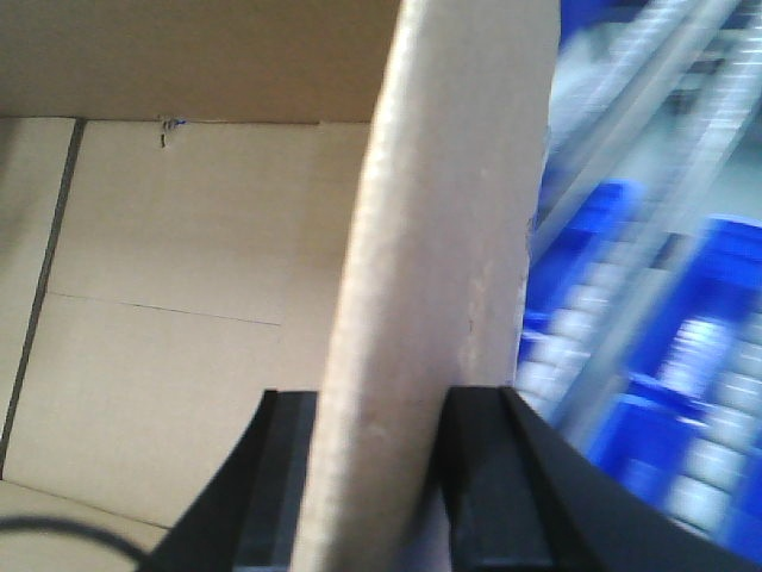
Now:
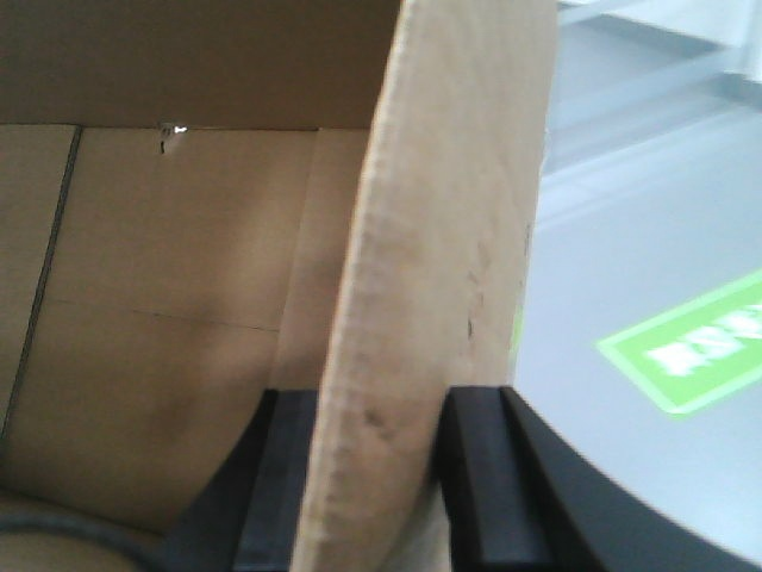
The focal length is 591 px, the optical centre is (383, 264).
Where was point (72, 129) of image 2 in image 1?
[72, 122]
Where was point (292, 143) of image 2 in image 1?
[292, 141]
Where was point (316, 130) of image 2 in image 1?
[316, 124]
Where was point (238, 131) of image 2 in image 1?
[239, 129]
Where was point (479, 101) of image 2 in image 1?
[480, 95]
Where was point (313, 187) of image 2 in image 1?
[313, 185]
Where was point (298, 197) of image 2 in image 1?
[298, 194]
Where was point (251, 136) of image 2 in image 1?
[252, 134]
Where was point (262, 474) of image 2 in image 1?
on the gripper
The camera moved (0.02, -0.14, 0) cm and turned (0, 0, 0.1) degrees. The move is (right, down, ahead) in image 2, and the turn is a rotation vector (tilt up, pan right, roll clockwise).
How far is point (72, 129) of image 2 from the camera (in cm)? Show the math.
Same point in image 1: (72, 122)
Lens distortion: small
Corrected for the turn = (72, 122) rotated by (0, 0, -0.1) degrees = (72, 123)
Disparity in y = 123 − 129 = -6 px, too small to triangulate
Depth ≈ 42.2 cm
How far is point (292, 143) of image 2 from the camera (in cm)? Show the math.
Same point in image 1: (292, 141)
Lens distortion: small
Corrected for the turn = (292, 141) rotated by (0, 0, -0.1) degrees = (292, 141)
Disparity in y = 141 − 143 = -2 px, too small to triangulate
Depth ≈ 37.3 cm
